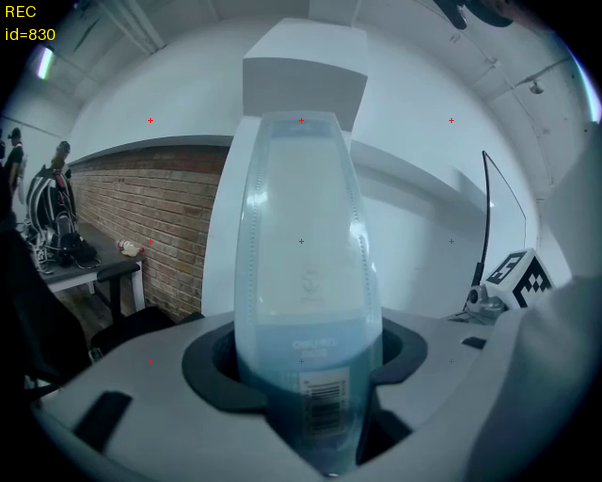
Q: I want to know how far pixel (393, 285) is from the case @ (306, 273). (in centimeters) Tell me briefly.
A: The straight-line distance between pixel (393, 285) and the case @ (306, 273) is 79.5 centimeters.
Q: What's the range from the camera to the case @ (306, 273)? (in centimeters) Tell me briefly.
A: The case @ (306, 273) is at a depth of 6.7 centimeters.
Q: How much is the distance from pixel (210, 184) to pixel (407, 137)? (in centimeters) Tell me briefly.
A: The segment joining pixel (210, 184) and pixel (407, 137) has a length of 94.7 centimeters.
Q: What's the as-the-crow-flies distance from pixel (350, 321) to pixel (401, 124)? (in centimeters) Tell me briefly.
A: The segment joining pixel (350, 321) and pixel (401, 124) has a length of 78.4 centimeters.
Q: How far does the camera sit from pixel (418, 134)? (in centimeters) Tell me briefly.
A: The camera is separated from pixel (418, 134) by 45.9 centimeters.
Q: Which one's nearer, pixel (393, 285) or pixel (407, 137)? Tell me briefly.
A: Of pixel (393, 285) and pixel (407, 137), the one in front from the camera's view is pixel (407, 137).
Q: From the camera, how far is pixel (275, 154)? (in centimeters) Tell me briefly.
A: Pixel (275, 154) sits 9.1 centimeters from the camera.
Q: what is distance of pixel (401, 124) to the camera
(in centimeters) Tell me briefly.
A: Seen from the camera, pixel (401, 124) lies at a depth of 45.4 centimeters.
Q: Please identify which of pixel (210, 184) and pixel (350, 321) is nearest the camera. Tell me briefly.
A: The nearer to the camera, of pixel (210, 184) and pixel (350, 321), is pixel (350, 321).
